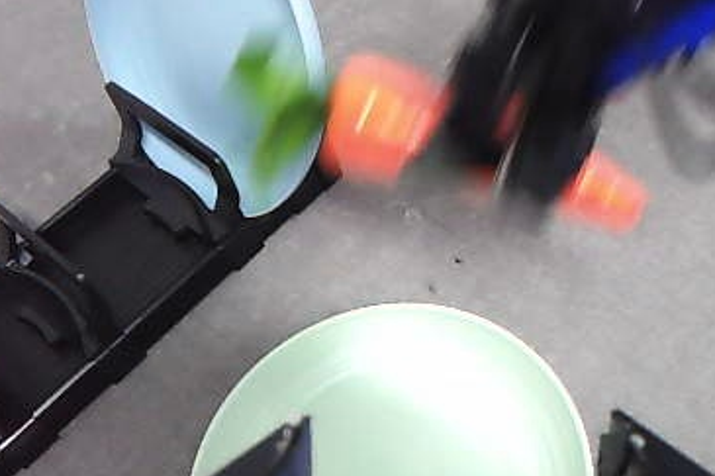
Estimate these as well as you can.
Prompt: Please report the left/right offset of the black rack divider from the gripper. Give it in cm.
Response: 21.9 to the left

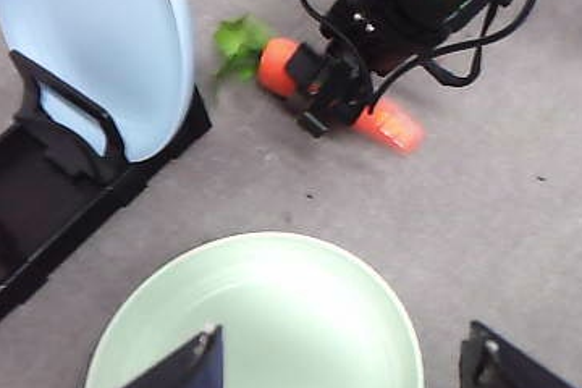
Prompt: Please report the left/right offset of the green plate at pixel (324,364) from the gripper. Give it in cm.
Response: 1.3 to the left

